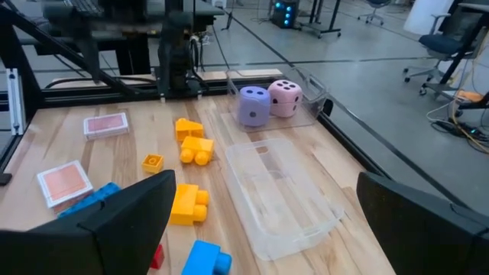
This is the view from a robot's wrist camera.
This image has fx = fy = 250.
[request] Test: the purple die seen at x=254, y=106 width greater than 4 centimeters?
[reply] Yes.
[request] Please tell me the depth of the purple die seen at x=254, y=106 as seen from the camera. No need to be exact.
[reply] It's 63 centimeters away.
